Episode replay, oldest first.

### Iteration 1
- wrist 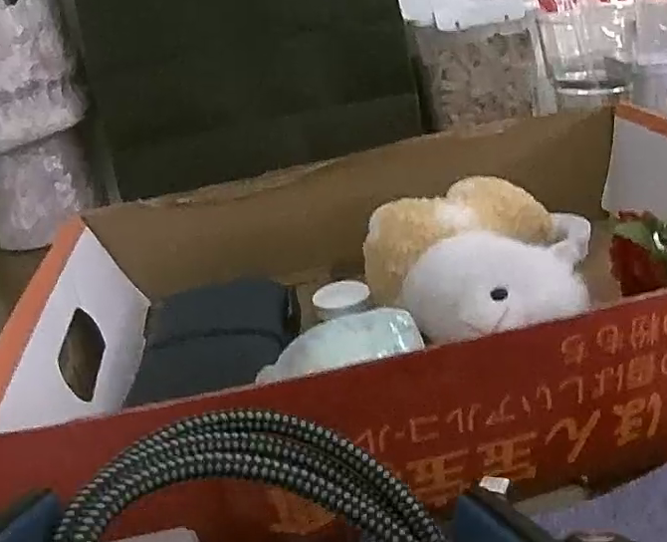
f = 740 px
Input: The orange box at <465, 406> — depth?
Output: 0.211 m
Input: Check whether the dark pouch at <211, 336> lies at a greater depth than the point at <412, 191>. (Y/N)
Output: N

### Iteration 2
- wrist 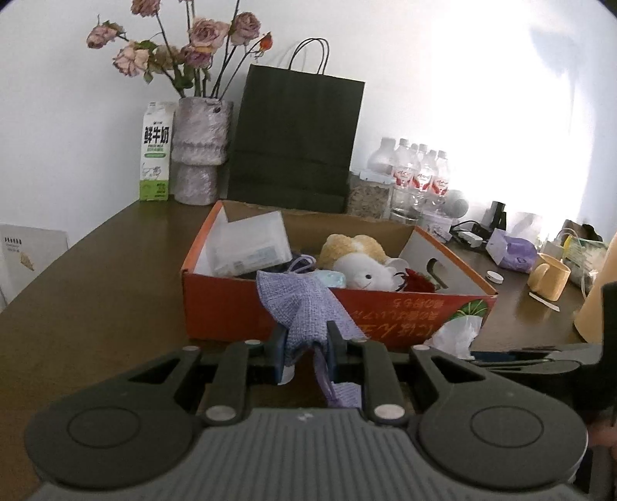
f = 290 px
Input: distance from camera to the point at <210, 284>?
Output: 0.217 m
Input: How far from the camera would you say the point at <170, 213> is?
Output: 0.542 m

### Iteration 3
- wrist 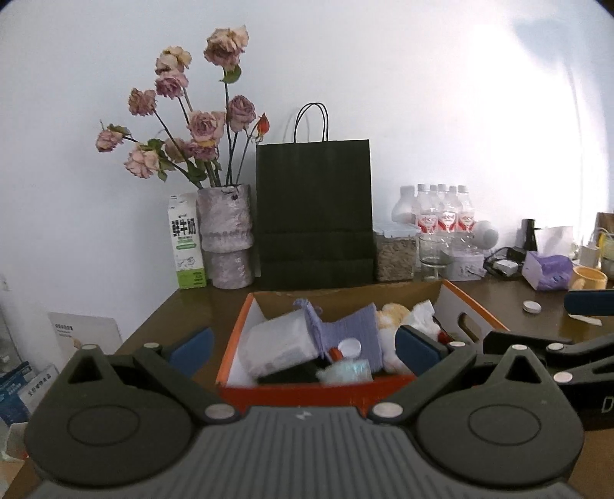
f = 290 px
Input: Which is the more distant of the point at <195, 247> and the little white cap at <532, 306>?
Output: The point at <195, 247>
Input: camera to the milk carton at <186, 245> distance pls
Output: 0.657 m
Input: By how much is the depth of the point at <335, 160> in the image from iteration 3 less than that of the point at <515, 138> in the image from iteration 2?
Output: 0.113 m
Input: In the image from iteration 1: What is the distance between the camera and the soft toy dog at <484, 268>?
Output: 0.301 m
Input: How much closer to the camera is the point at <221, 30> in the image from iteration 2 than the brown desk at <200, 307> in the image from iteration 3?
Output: 0.185 m
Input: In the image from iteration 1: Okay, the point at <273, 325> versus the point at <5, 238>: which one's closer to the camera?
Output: The point at <273, 325>
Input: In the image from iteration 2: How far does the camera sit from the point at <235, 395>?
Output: 0.064 m
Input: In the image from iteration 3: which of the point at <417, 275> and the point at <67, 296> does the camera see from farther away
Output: The point at <67, 296>
